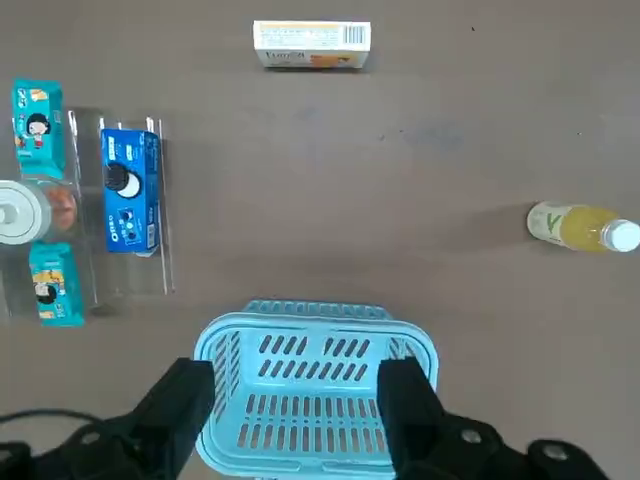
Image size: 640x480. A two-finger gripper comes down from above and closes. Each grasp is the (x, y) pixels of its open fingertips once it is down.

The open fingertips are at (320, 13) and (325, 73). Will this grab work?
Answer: Yes

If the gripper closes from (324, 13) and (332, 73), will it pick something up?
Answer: Yes

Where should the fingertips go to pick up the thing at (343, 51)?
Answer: [[308, 70], [310, 15]]

